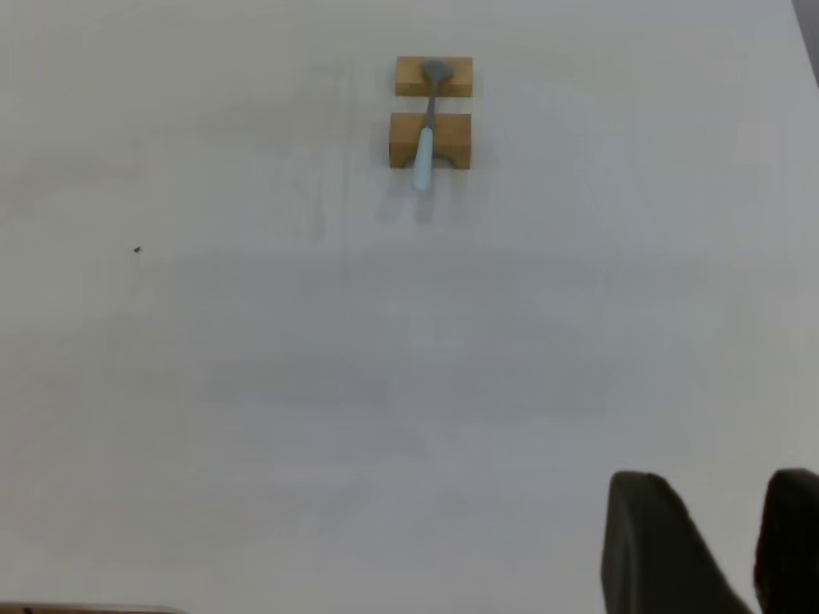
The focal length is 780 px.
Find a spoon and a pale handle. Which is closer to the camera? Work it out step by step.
Spoon: at (437, 70), depth ≈ 62.6 cm
Pale handle: at (422, 178), depth ≈ 56.0 cm
Comparison: 56.0 < 62.6
Answer: pale handle
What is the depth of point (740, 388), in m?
0.499
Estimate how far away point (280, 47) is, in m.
0.659
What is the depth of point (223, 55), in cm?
65.4
